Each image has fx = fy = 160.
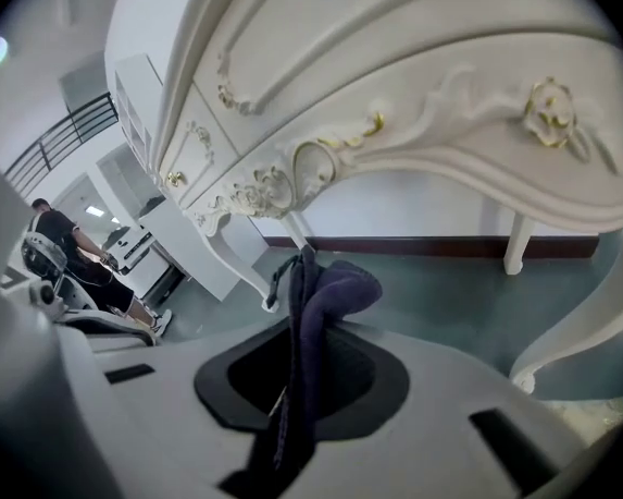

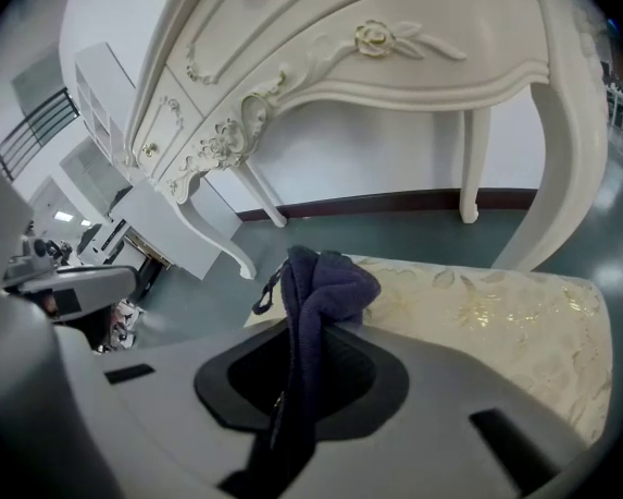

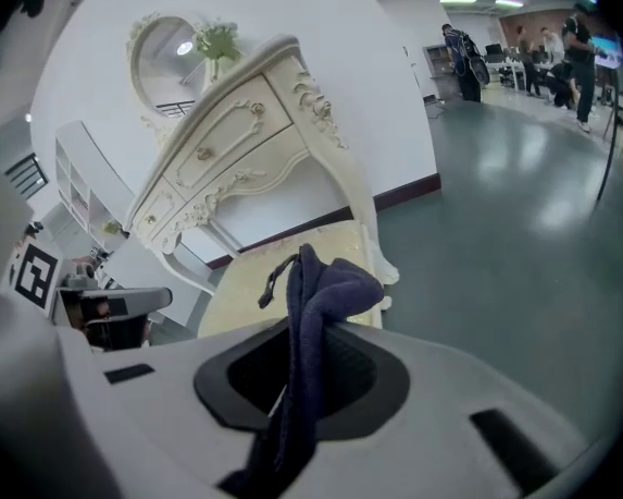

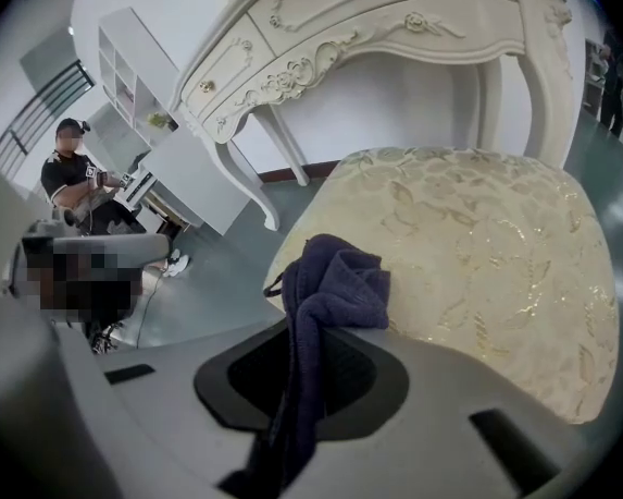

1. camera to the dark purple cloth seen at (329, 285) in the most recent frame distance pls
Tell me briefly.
Estimated at 10.4 cm.
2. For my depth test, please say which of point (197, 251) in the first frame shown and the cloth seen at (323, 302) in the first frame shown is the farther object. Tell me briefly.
It's point (197, 251) in the first frame shown.
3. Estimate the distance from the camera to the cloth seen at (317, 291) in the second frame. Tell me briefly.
10.0 cm.
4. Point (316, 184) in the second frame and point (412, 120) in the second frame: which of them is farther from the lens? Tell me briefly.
Point (316, 184) in the second frame is deeper.
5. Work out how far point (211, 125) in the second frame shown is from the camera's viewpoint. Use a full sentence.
Point (211, 125) in the second frame shown sits about 18.3 cm away.
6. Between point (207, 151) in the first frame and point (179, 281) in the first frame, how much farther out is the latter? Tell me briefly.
It's 163.9 cm farther away.
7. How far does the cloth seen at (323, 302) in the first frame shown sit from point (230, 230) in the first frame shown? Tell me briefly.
Just about 119.7 cm.
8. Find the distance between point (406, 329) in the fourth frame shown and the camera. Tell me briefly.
It's 8.9 cm away.
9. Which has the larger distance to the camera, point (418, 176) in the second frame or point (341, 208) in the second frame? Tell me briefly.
Point (341, 208) in the second frame, it's more distant.
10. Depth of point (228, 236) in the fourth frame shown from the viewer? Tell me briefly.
113.9 cm.
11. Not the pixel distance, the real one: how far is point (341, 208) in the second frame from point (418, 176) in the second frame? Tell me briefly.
Best guess: 38.3 cm.
